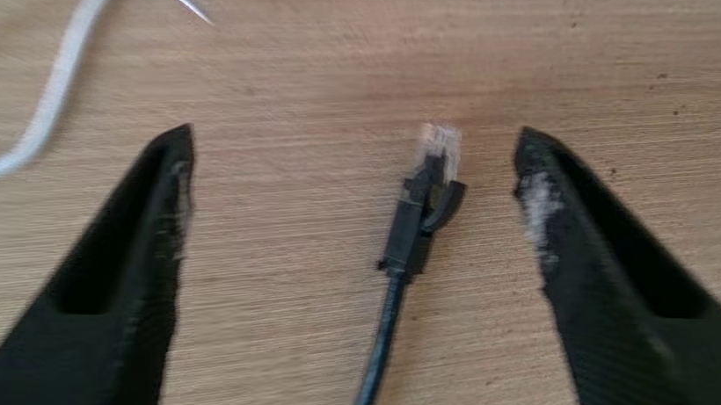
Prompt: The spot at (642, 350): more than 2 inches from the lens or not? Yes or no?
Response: yes

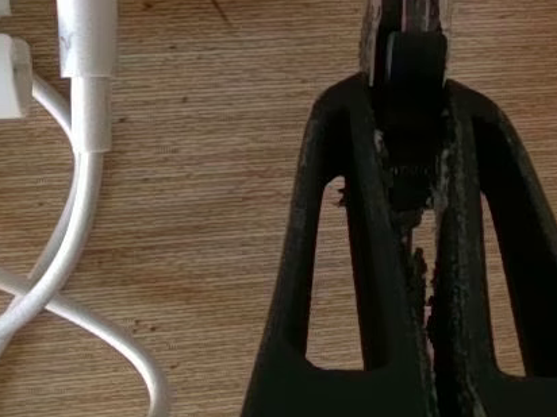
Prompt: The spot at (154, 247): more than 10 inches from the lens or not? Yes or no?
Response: no

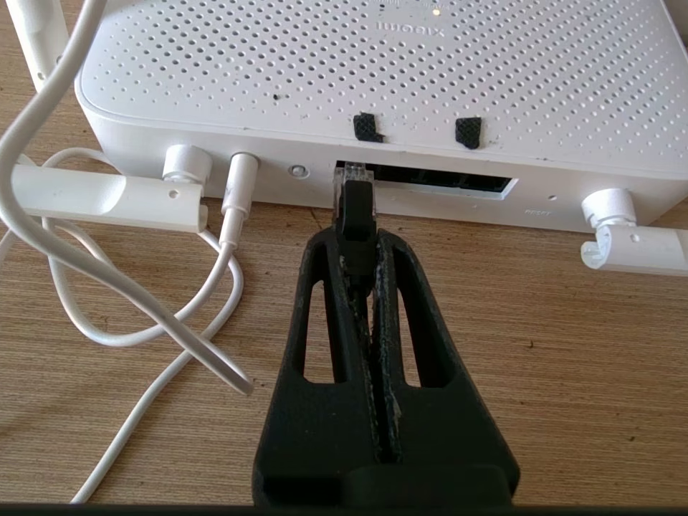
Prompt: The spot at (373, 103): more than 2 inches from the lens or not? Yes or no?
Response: yes

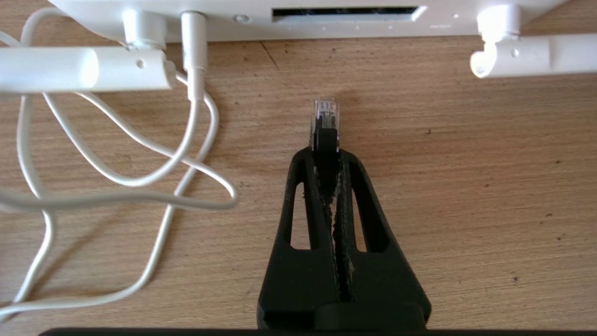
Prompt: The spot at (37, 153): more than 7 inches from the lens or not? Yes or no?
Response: no

